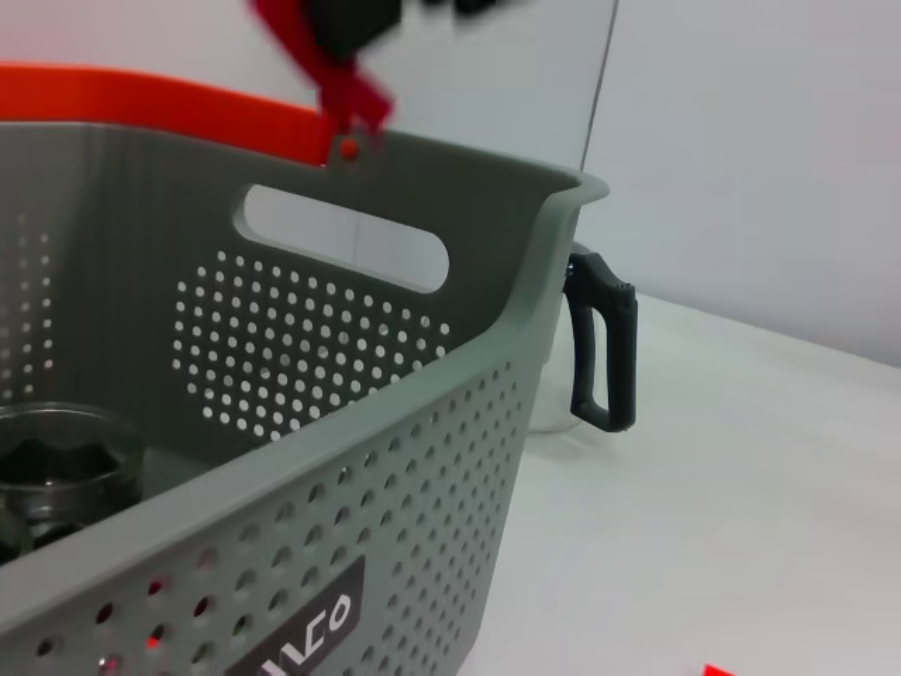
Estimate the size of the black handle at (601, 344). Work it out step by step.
Real span ≈ 10.5 cm
Edge pixels: (601, 257), (601, 428)
Apparent span = 428 - 257 = 171 px
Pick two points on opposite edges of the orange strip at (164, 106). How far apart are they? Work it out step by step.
Real span ≈ 2.3 cm
Edge pixels: (161, 130), (169, 78)
Apparent span = sqrt((169 - 161)^2 + (130 - 78)^2) = 53 px
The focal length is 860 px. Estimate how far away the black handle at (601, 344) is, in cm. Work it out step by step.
Depth = focal length * real span / apparent span = 860 * 10.5 / 171 = 52.8 cm
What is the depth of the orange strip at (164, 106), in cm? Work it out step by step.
Depth = focal length * real span / apparent span = 860 * 2.3 / 53 = 37.3 cm
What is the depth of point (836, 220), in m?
0.816
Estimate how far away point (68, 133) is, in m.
0.383
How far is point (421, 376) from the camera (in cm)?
21.0
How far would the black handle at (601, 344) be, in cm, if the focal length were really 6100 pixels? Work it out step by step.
Depth = focal length * real span / apparent span = 6100 * 10.5 / 171 = 374.6 cm
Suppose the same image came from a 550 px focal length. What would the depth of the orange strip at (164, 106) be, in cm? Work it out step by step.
Depth = focal length * real span / apparent span = 550 * 2.3 / 53 = 23.9 cm
